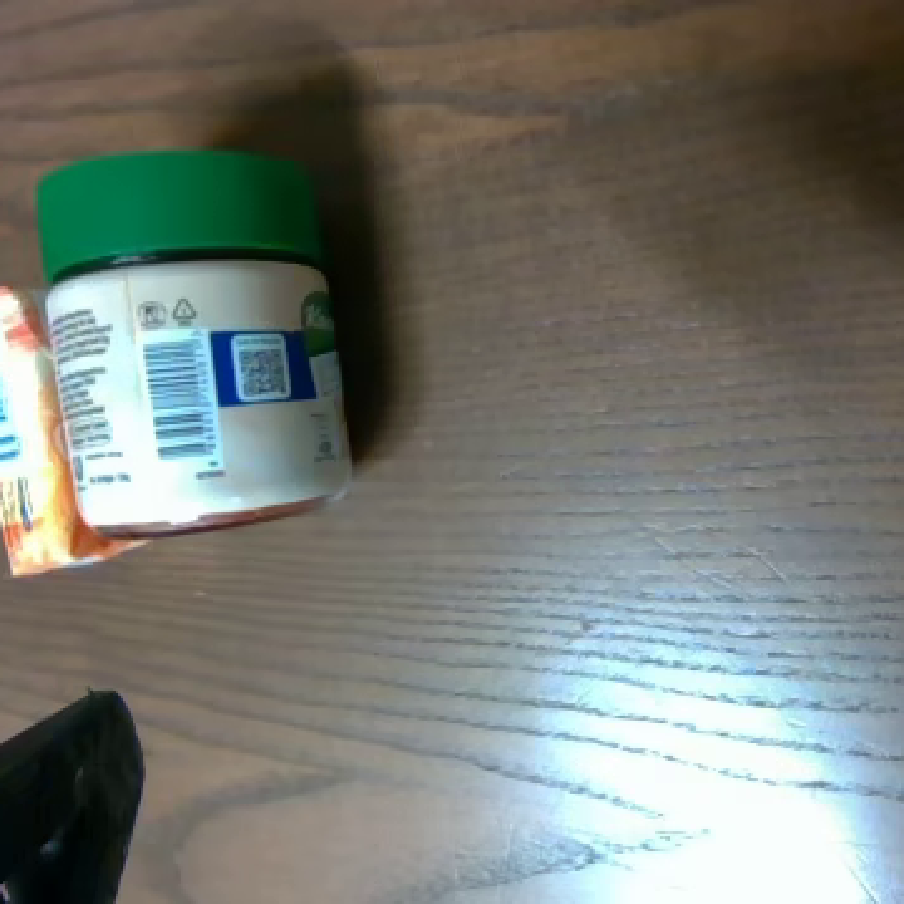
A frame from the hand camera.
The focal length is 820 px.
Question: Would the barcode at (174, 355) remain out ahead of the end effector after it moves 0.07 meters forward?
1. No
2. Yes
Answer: 2

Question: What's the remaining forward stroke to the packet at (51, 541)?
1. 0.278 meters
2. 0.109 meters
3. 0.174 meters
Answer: 2

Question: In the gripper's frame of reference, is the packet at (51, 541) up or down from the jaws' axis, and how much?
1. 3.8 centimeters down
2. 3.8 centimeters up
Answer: 1

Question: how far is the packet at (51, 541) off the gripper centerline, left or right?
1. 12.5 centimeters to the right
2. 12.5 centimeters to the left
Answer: 2

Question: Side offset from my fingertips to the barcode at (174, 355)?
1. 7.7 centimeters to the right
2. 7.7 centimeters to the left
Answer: 2

